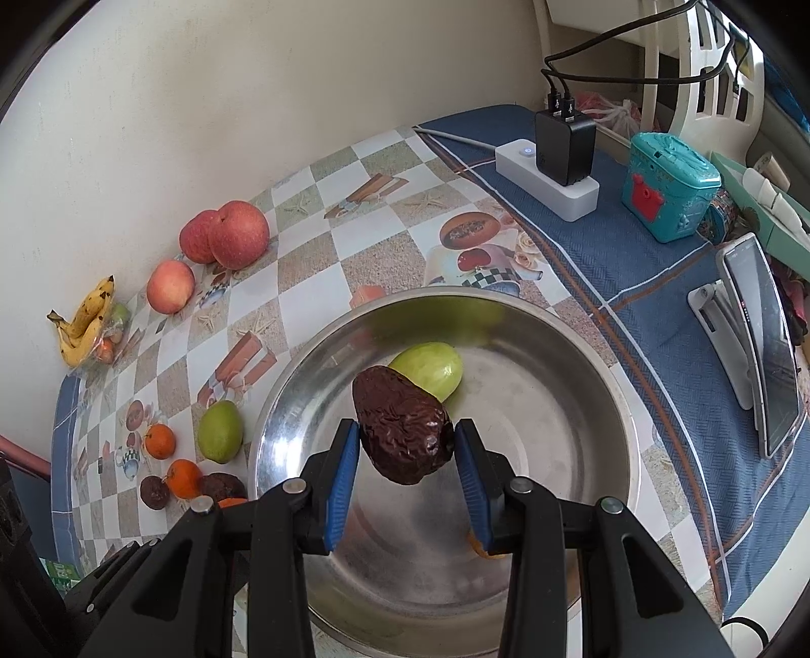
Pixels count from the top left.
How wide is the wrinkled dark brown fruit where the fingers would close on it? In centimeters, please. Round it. About 3 cm.
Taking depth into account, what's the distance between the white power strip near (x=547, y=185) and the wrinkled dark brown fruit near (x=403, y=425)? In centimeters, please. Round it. About 25 cm.
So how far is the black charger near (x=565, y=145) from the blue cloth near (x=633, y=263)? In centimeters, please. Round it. About 11 cm.
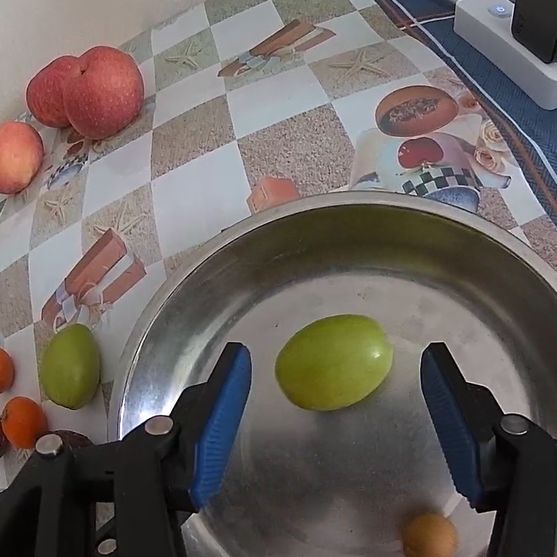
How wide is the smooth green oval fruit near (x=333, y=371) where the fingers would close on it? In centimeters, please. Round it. About 5 cm.
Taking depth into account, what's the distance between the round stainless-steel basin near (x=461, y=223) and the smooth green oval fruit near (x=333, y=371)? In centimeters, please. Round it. About 8 cm.
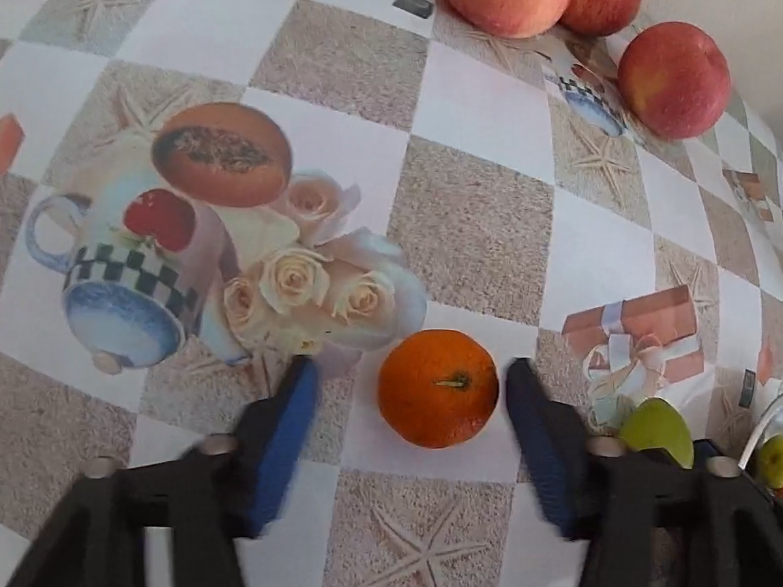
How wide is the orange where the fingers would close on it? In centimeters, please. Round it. About 3 cm.
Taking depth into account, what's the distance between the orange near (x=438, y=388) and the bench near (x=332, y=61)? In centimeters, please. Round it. About 13 cm.
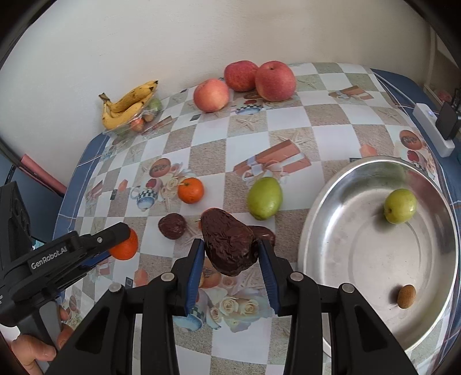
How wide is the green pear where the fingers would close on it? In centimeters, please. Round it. About 4 cm.
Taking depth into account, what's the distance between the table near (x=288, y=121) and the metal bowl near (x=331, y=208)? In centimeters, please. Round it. About 15 cm.
